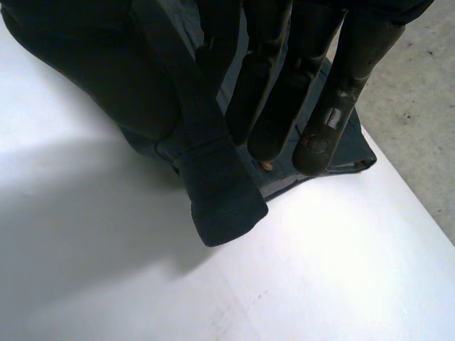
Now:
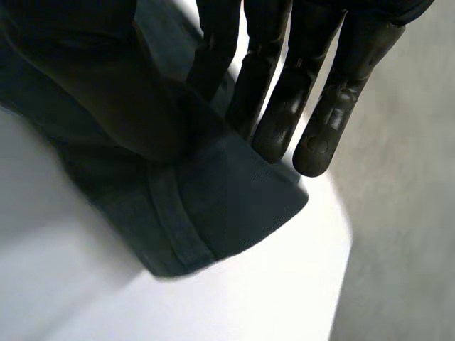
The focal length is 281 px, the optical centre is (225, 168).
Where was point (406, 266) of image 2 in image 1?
out of view
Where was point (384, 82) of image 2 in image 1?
out of view
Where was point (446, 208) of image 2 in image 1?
out of view
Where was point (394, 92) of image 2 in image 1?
out of view
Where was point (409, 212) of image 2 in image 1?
out of view
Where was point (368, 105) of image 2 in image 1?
out of view
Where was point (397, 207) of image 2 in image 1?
out of view
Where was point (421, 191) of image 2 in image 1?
out of view
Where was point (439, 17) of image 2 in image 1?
out of view
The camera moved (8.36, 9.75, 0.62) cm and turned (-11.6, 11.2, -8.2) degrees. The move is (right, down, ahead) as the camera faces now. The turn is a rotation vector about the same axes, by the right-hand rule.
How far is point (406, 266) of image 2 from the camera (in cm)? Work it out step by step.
Same point in image 1: out of view, so can't triangulate
Estimated depth ≈ 61.6 cm
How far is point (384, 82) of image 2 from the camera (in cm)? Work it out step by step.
Same point in image 1: out of view, so can't triangulate
Estimated depth ≈ 53.8 cm
